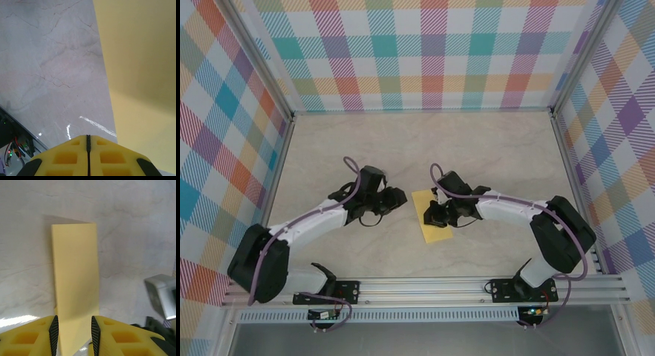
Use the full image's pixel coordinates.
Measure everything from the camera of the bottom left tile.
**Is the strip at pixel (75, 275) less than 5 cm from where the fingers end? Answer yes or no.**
No

